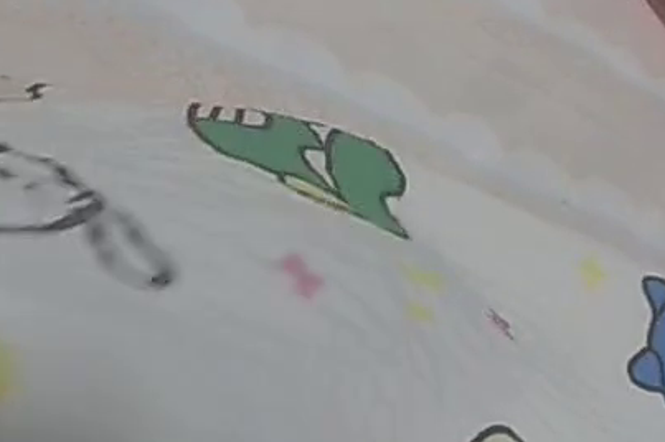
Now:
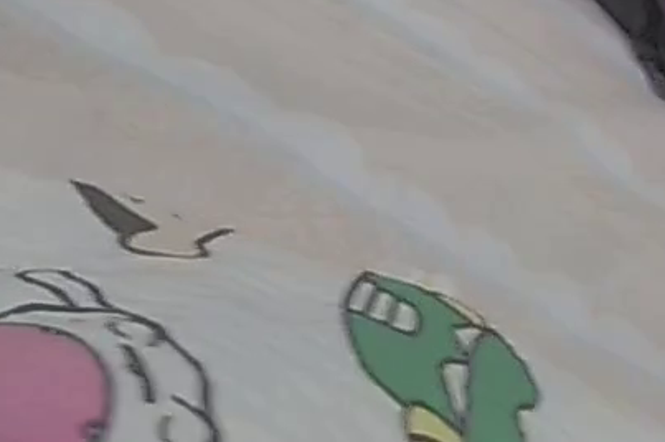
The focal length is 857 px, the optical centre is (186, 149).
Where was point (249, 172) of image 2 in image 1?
[126, 39]
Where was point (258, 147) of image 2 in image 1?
[133, 15]
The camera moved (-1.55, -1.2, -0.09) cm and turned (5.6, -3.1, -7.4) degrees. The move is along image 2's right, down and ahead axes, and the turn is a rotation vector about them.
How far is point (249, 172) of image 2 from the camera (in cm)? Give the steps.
Same point in image 1: (126, 39)
Lens distortion: small
With the camera's turn undone = (126, 39) rotated by (-5.6, 3.1, 7.4) degrees = (182, 120)
Shift in x = 182 - 249 = -67 px
Pixels from centre = 182 - 186 = -4 px
Depth = (focal length * move right - pixels from centre * move ahead) / shift = (857 * (-1.55) - (-4) * (-0.09)) / (-67) = (-1328.35 - 0.36) / (-67) = -1328.71 / (-67) = 19.8 cm
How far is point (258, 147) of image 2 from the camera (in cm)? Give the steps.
Same point in image 1: (133, 15)
Lens distortion: small
With the camera's turn undone = (133, 15) rotated by (-5.6, 3.1, 7.4) degrees = (192, 97)
Shift in x = 192 - 258 = -66 px
Pixels from centre = 192 - 186 = 6 px
Depth = (focal length * move right - pixels from centre * move ahead) / shift = (857 * (-1.55) - 6 * (-0.09)) / (-66) = (-1328.35 - (-0.54)) / (-66) = -1327.81 / (-66) = 20.1 cm
